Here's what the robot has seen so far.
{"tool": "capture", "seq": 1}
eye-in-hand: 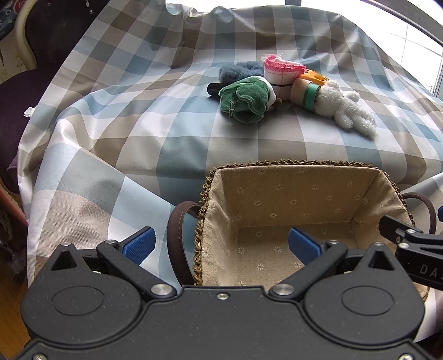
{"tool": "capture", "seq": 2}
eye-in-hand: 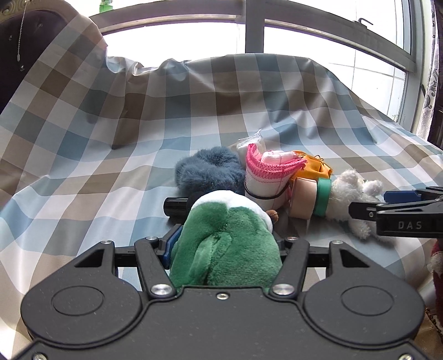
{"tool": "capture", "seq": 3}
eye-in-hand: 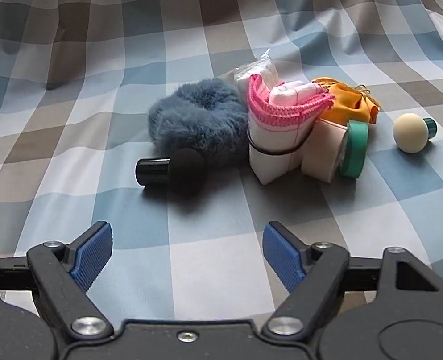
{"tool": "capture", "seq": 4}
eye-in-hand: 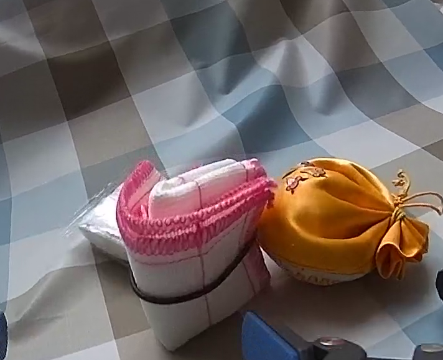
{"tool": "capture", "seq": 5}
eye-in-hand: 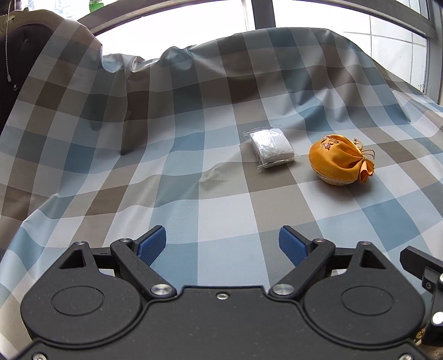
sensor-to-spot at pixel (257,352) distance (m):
0.04
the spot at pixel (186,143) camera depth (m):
0.38
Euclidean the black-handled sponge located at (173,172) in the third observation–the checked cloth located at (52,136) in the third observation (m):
0.18
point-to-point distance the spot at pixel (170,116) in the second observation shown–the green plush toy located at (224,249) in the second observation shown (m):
0.44
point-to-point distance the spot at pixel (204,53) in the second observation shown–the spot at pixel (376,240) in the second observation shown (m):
0.79
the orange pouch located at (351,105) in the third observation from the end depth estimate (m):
0.29
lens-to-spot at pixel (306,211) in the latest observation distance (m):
0.21
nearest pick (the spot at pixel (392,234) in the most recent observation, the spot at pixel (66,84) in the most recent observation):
spot at pixel (392,234) in the most recent observation
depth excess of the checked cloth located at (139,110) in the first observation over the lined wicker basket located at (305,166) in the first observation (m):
0.11
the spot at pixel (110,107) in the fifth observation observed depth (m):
0.39
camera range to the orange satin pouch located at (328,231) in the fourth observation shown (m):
0.21
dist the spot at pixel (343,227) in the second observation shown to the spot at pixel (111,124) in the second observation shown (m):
0.50
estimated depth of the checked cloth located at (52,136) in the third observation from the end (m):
0.34
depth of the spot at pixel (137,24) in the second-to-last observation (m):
0.42
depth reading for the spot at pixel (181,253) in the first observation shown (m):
0.14
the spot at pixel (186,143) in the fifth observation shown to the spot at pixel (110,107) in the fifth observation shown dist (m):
0.21
